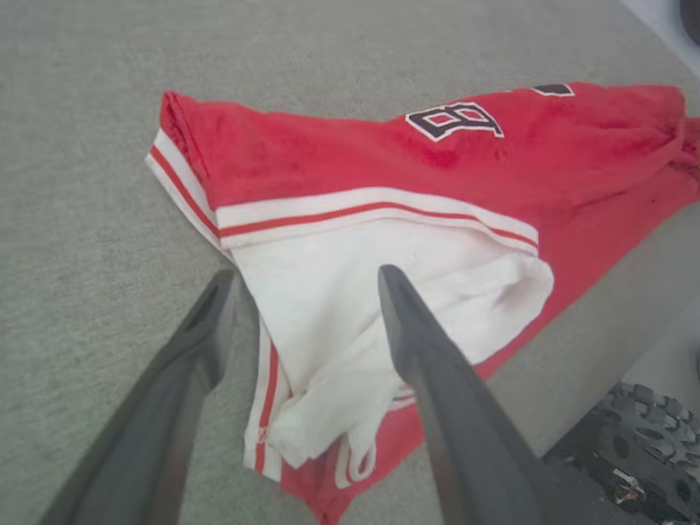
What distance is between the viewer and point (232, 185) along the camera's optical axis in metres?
0.154

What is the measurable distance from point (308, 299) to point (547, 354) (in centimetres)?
15.0

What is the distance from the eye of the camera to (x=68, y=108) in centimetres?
16.7

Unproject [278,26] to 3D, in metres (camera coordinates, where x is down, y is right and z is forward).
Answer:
(-0.159, -0.047, 0.232)

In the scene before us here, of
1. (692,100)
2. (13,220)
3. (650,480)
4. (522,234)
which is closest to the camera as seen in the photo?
(13,220)

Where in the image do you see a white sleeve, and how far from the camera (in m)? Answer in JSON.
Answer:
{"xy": [335, 292], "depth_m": 0.163}

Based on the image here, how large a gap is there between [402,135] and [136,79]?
155mm

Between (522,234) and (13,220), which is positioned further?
(522,234)

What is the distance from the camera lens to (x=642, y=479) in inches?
17.78

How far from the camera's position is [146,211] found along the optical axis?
0.162 m

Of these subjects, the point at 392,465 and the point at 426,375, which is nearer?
the point at 426,375

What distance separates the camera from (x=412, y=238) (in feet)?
0.586

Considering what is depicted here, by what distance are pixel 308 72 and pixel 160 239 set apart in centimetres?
14.1

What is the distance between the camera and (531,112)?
26.1 centimetres

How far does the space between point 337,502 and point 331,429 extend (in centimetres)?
3.6

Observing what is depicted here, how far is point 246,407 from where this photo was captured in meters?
0.154

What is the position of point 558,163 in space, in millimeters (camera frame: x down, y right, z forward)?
(-70, 148, 258)

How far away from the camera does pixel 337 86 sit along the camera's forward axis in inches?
8.87
